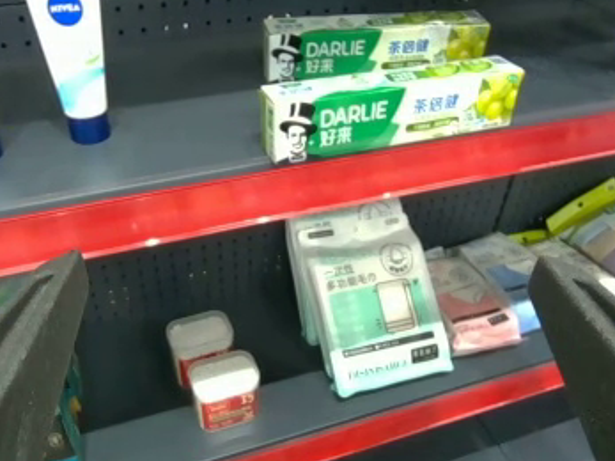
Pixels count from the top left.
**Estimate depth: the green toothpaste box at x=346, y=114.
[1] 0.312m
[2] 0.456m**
2

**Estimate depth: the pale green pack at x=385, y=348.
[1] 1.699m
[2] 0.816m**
2

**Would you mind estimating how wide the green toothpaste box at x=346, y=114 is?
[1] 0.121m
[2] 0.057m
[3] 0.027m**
2

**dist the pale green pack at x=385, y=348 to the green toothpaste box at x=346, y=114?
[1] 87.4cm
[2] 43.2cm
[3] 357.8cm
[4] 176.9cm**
2

